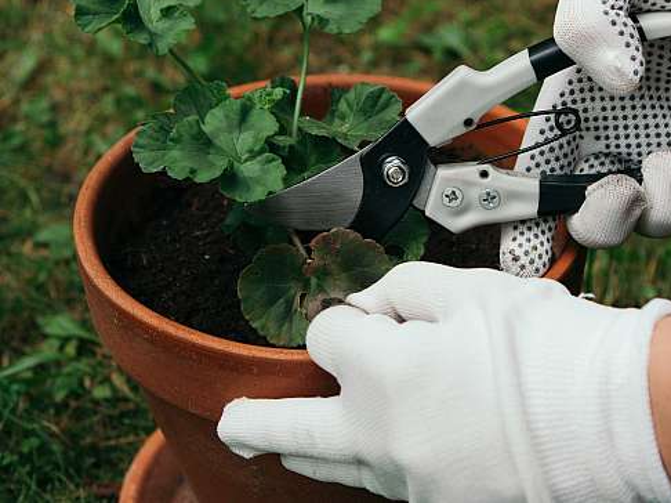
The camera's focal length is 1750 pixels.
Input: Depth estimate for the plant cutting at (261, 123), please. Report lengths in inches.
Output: 27 inches
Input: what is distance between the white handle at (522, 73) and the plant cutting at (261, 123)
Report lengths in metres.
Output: 0.11 metres
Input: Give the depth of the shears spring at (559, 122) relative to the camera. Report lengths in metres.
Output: 0.71 metres
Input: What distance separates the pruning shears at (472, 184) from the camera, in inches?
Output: 28 inches
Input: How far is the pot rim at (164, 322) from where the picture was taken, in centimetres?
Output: 68 centimetres
